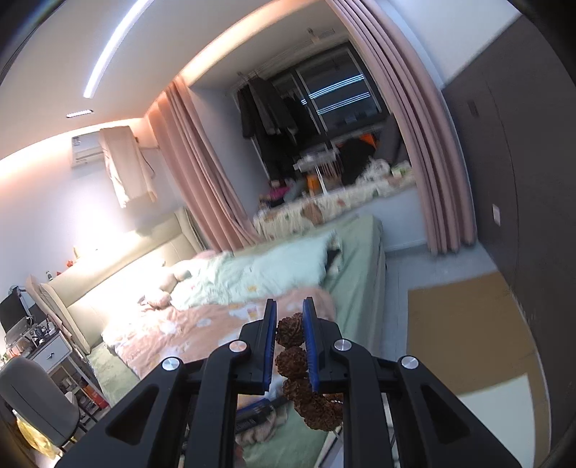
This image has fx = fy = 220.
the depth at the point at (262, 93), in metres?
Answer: 1.918 metres
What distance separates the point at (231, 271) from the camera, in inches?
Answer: 51.9 inches
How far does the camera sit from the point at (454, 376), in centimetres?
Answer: 61.6 centimetres
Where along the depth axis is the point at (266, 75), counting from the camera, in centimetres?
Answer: 216.5 centimetres
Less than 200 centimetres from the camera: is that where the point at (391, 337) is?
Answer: Yes
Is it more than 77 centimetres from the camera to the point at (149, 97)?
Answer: Yes
